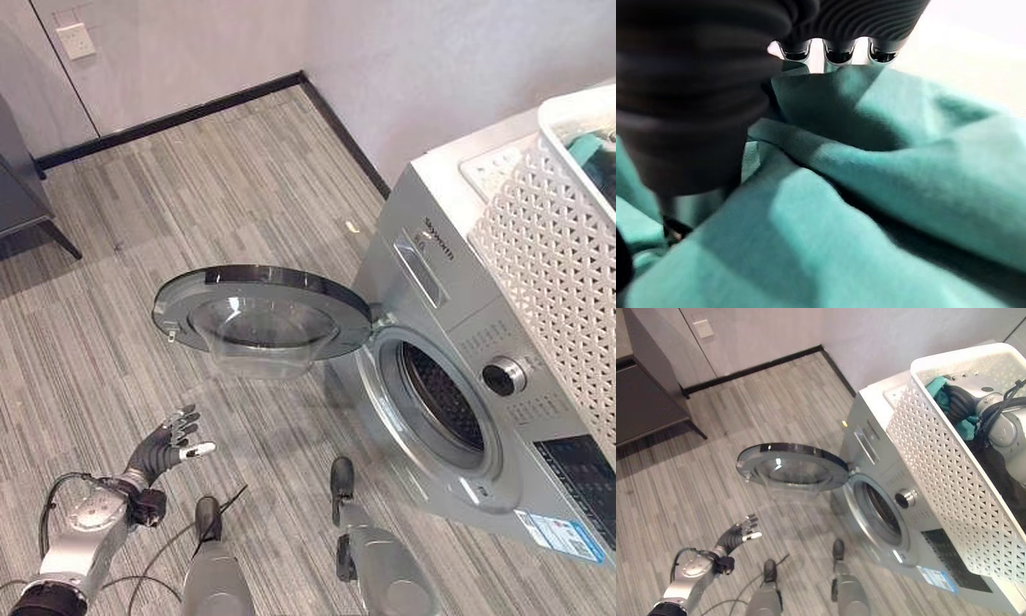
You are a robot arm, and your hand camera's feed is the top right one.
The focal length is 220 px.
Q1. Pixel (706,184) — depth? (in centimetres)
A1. About 6.9 cm.

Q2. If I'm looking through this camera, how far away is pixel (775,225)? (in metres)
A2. About 0.066 m.

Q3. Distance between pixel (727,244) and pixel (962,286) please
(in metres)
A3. About 0.066 m.

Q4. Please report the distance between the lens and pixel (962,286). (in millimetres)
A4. About 62 mm.

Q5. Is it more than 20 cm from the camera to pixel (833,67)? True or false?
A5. False.

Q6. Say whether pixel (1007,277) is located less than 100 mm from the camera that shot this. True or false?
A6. True.

